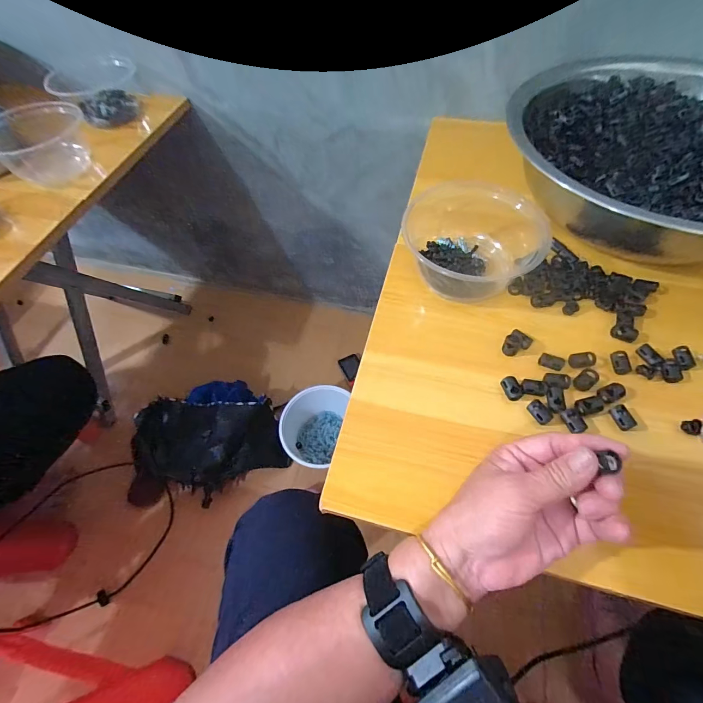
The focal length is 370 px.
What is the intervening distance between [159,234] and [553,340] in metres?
1.150

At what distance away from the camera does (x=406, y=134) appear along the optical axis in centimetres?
61.5

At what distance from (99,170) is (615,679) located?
1.117m

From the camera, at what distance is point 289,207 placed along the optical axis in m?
0.831

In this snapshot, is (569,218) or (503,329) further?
(569,218)

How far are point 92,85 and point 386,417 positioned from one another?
813 mm

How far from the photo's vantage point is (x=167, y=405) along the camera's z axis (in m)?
0.786

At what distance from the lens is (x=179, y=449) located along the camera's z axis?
0.768 m

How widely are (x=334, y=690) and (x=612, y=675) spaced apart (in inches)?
22.87

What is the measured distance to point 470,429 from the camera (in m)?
0.313

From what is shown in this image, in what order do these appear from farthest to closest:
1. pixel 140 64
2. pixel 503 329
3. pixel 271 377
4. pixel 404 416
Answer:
1. pixel 271 377
2. pixel 140 64
3. pixel 503 329
4. pixel 404 416

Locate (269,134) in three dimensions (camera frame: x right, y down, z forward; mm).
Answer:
(-153, -406, 691)

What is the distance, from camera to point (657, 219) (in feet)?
0.980

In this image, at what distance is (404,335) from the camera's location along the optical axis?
0.362m

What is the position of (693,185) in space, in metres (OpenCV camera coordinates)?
(0.369, -0.179, 0.399)

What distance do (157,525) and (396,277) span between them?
718 millimetres

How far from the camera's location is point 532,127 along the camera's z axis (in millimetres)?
437

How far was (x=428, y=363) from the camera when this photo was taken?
13.52 inches

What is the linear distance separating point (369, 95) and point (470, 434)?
1.829 ft

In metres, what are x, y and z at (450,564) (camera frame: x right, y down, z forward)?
(0.061, 0.131, 0.227)

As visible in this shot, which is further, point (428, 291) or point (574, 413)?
point (428, 291)

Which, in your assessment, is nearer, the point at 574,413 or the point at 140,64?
the point at 574,413

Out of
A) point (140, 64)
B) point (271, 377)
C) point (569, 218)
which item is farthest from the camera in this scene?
point (271, 377)
